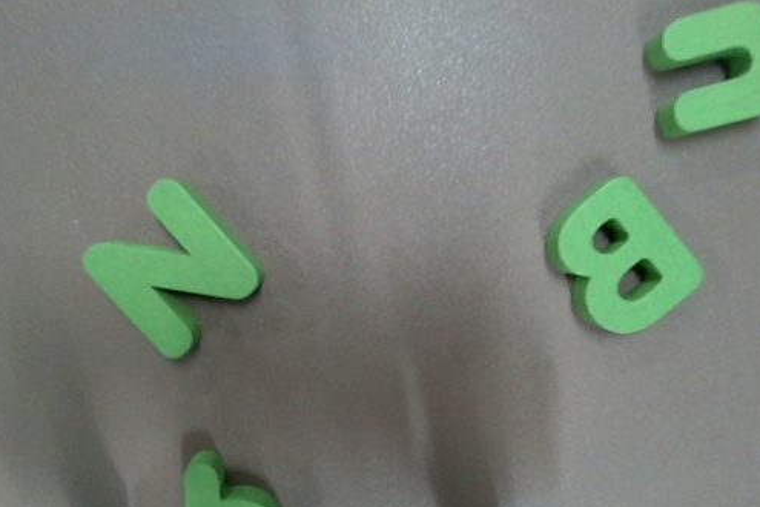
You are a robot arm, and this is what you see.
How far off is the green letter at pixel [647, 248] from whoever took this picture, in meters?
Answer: 0.129 m
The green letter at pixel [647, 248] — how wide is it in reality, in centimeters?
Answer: 2.5 cm
